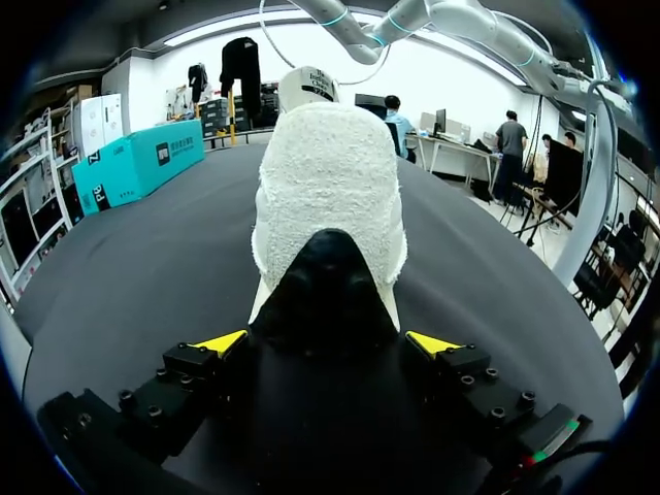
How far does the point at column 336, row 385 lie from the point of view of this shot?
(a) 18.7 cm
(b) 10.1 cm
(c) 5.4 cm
(b)
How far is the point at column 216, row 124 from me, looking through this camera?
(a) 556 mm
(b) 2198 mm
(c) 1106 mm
(b)
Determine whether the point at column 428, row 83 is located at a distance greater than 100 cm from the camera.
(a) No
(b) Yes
(b)
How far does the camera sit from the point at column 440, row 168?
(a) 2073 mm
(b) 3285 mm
(b)
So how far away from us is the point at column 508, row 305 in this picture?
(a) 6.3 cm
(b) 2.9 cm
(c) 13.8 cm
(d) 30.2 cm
(c)
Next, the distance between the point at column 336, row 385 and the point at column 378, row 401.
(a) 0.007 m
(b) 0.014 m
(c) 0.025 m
(c)
